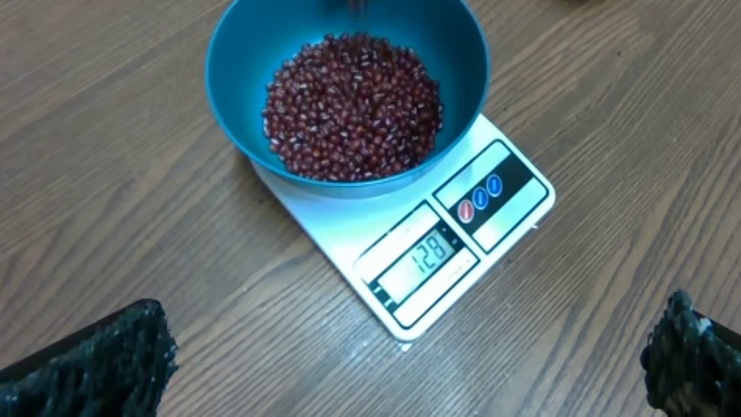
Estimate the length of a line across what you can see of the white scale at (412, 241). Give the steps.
Actual span ≈ 15.0 cm
Opposite edges: (329, 258), (485, 119)
Apparent span = √((485 − 329)² + (258 − 119)²) = 209 px
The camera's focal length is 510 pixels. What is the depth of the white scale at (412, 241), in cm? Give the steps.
Depth = focal length × actual span ÷ apparent span = 510 × 15.0 ÷ 209 = 36.6 cm
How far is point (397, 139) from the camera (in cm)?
33.3
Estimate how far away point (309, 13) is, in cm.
35.8
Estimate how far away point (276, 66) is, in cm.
35.8
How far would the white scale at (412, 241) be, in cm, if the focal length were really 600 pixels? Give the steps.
Depth = focal length × actual span ÷ apparent span = 600 × 15.0 ÷ 209 = 43.1 cm
